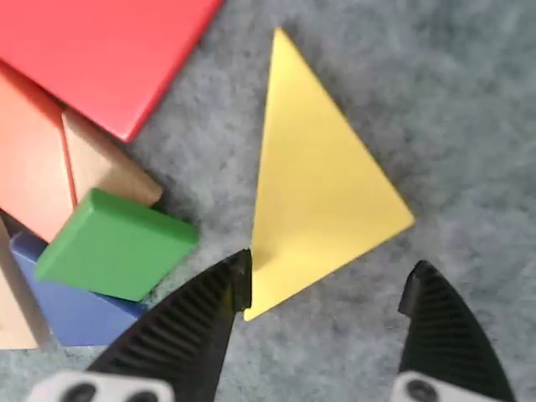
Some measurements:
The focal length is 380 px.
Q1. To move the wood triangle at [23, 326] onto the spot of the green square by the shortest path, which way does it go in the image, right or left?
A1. right

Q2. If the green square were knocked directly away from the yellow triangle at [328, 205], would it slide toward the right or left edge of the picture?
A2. left

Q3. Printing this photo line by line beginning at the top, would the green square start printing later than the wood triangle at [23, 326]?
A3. no

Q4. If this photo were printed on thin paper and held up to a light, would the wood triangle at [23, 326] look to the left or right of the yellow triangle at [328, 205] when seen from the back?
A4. right

